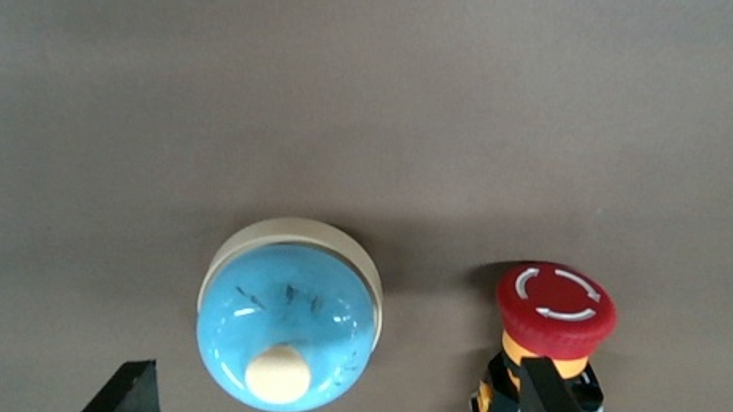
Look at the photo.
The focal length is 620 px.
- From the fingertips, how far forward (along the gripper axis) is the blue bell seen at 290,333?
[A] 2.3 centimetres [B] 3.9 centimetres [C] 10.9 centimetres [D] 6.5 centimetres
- A
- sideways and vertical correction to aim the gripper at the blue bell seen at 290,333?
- 1.6 centimetres left, 0.0 centimetres up
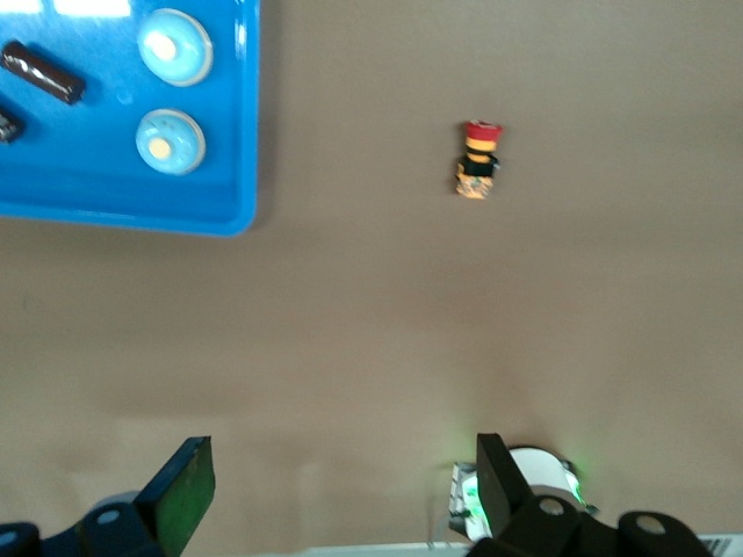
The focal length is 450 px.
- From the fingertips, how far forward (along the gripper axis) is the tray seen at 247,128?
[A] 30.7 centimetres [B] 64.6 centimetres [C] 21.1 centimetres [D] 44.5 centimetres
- A
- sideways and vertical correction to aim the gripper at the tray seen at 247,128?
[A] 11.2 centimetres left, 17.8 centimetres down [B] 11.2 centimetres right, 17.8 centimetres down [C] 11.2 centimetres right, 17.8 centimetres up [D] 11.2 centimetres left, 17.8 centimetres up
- D
